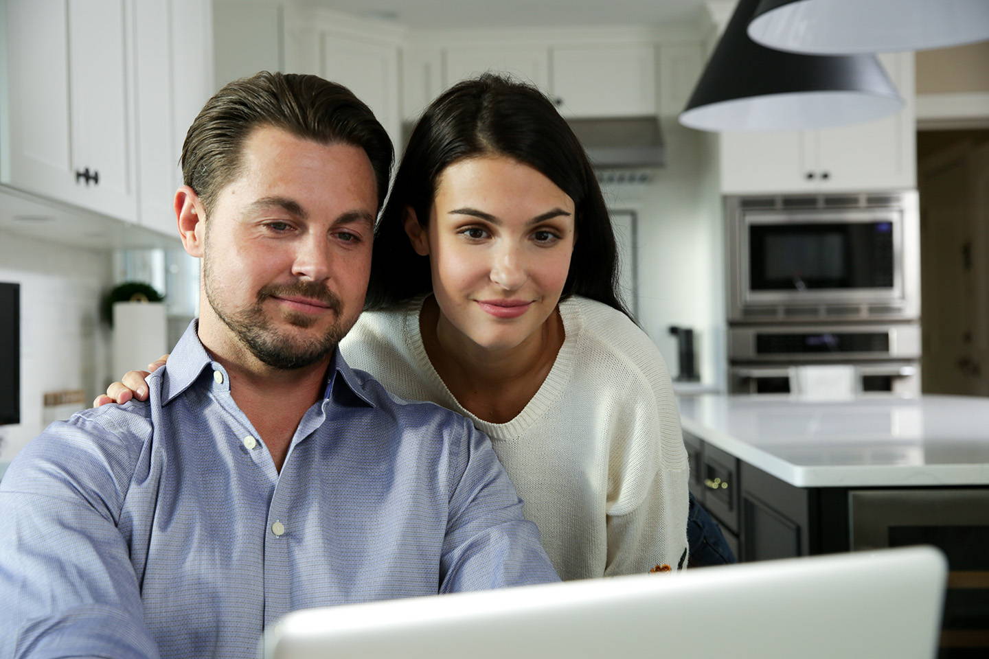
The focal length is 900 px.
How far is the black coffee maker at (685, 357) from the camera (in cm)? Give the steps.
Opposite edges: (680, 325), (689, 382)
True size ≈ 32.4 cm
Apparent size = √((689 - 680)² + (382 - 325)²) = 58 px
Depth = focal length × true size / apparent size = 900 × 32.4 / 58 = 502.8 cm
